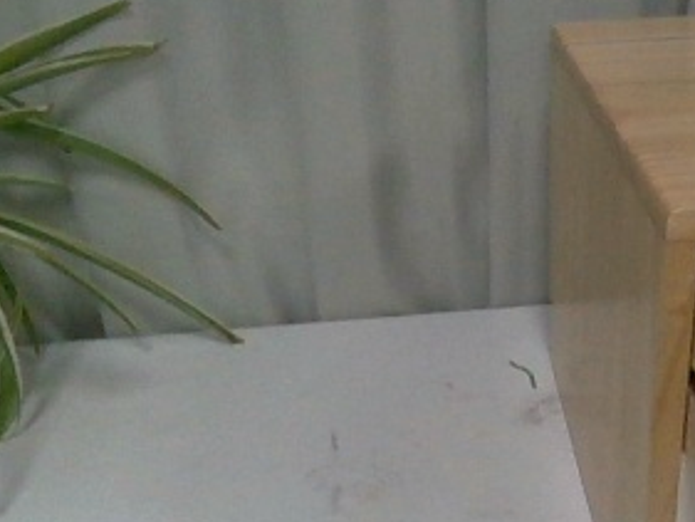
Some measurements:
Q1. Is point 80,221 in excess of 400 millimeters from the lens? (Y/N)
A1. Y

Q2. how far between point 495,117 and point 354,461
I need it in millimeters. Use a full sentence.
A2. Point 495,117 and point 354,461 sit about 227 millimeters from each other.

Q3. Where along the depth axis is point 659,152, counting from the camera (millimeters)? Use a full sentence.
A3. The distance from the camera to point 659,152 comes out to 343 millimeters.

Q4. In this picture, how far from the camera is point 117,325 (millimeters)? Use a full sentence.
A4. Relative to the camera, point 117,325 sits at a depth of 697 millimeters.

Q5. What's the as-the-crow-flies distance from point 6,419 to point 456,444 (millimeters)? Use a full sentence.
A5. The distance from point 6,419 to point 456,444 is 253 millimeters.

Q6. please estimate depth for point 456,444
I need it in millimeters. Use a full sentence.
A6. Point 456,444 sits 554 millimeters from the camera.

